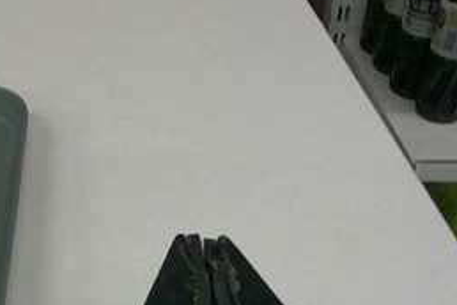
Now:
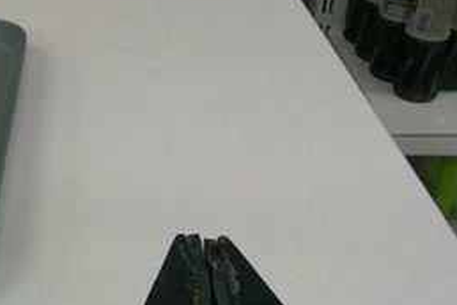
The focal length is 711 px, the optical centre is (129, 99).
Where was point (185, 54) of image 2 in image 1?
[210, 124]
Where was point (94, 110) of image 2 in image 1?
[109, 208]
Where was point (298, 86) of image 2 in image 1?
[344, 169]
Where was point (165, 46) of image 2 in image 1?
[187, 113]
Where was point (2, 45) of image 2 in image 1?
[0, 116]
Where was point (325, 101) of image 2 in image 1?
[377, 192]
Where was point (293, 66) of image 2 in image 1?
[335, 141]
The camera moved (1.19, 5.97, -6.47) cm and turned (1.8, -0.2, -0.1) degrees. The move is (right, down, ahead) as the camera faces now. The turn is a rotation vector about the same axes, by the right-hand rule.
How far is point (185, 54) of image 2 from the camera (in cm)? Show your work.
In image 1: (210, 124)
Lens distortion: small
Without the rotation = (210, 124) rotated by (-1.8, 0.2, 0.1) degrees = (213, 147)
Shift in y = 147 - 54 = 93 px
Pixels from centre = 147 - 99 = 48 px
Depth = (focal length · move down - pixels from centre · move ahead) / shift = (711 · 5.97 - 48 · (-6.47)) / 93 = (4244.67 - (-310.56)) / 93 = 4555.23 / 93 = 49.0 cm
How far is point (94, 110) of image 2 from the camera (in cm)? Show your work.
In image 1: (109, 208)
Lens distortion: small
Without the rotation = (109, 208) rotated by (-1.8, 0.2, 0.1) degrees = (111, 231)
Shift in y = 231 - 110 = 121 px
Pixels from centre = 231 - 99 = 132 px
Depth = (focal length · move down - pixels from centre · move ahead) / shift = (711 · 5.97 - 132 · (-6.47)) / 121 = (4244.67 - (-854.04)) / 121 = 5098.71 / 121 = 42.1 cm
